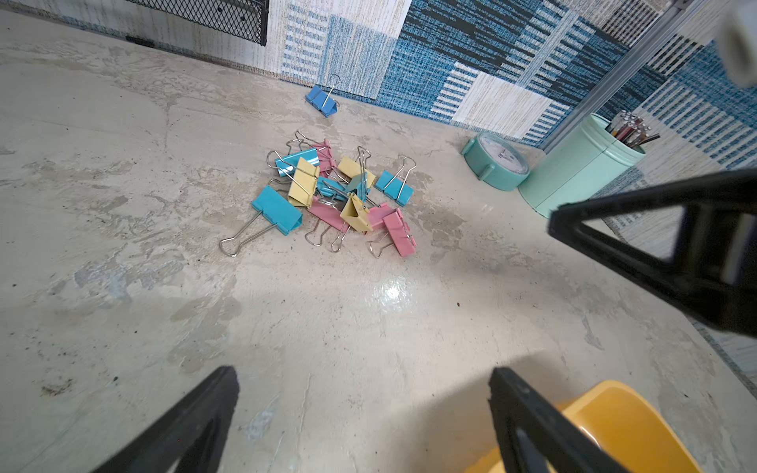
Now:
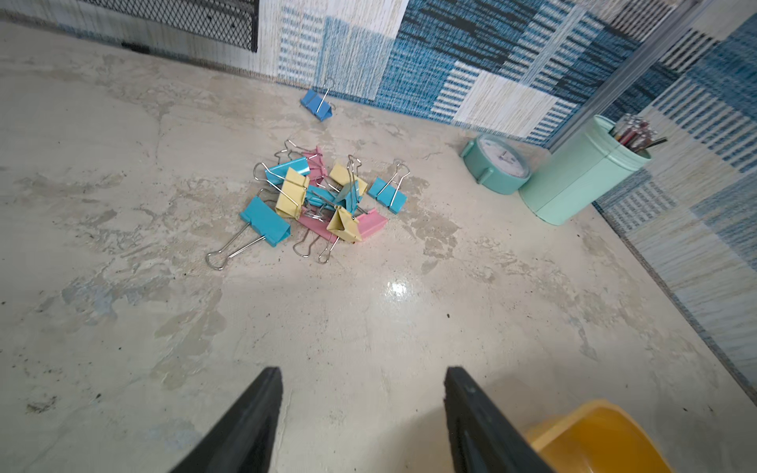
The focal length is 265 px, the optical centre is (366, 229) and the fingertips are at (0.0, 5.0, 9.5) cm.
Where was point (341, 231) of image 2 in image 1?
[355, 218]
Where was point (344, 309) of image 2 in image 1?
[358, 297]
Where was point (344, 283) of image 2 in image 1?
[356, 272]
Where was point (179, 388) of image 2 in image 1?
[197, 371]
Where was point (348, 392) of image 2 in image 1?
[365, 377]
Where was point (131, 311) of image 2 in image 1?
[146, 295]
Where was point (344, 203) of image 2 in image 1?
[356, 192]
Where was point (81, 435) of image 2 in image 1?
[99, 418]
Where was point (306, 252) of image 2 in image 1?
[317, 241]
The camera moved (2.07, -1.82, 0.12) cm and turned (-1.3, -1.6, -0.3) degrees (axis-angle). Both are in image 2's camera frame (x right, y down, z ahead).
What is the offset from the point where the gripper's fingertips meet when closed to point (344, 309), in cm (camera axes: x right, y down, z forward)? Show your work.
Match in image 1: (358, 297)
Lens distortion: small
Without the rotation = (358, 297) rotated by (1.3, 1.6, 0.3) degrees = (365, 291)
Shift in x = 365 - 344 = 21 px
Pixels from centre = 365 - 366 = -1 px
Depth = (focal length · move right - pixels from centre · move ahead) / shift = (265 · 2.07 - (-1) · 0.12) / 21 = (548.55 - (-0.12)) / 21 = 548.67 / 21 = 26.1 cm
Right of the camera ≈ -2.1 cm
Down from the camera ≈ 7.4 cm
From the fingertips = (right, down, depth) - fingertips = (-2.1, 7.4, 26.1) - (0.0, 5.0, 9.5) = (-2.1, 2.4, 16.6) cm
Is that point where the fingertips would close? no
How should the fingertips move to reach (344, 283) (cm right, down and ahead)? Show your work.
Match in image 1: (356, 272)
Lens distortion: small
Without the rotation = (356, 272) rotated by (1.3, 1.6, 0.3) degrees = (363, 266)
Shift in x = 363 - 344 = 19 px
Pixels from centre = 363 - 366 = -3 px
Depth = (focal length · move right - pixels from centre · move ahead) / shift = (265 · 2.07 - (-3) · 0.12) / 19 = (548.55 - (-0.36)) / 19 = 548.91 / 19 = 28.9 cm
Right of the camera ≈ -2.4 cm
Down from the camera ≈ 5.6 cm
From the fingertips = (right, down, depth) - fingertips = (-2.4, 5.6, 28.9) - (0.0, 5.0, 9.5) = (-2.4, 0.6, 19.4) cm
Is that point where the fingertips would close? no
